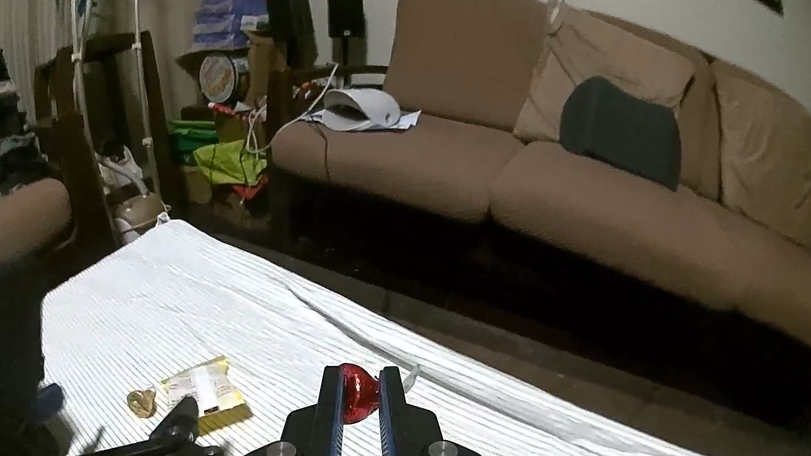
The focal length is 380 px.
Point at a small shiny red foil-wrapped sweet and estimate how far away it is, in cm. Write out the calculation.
Position in the image: (359, 393)
Opposite edges: (359, 366), (361, 420)
Span in the image = sqrt((361 - 359)^2 + (420 - 366)^2) = 54 px
Real span ≈ 1.8 cm
Depth = focal length * real span / span in the image = 380 * 1.8 / 54 = 12.7 cm
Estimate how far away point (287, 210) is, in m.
1.135
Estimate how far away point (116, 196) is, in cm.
103.7
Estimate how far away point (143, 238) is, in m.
0.456
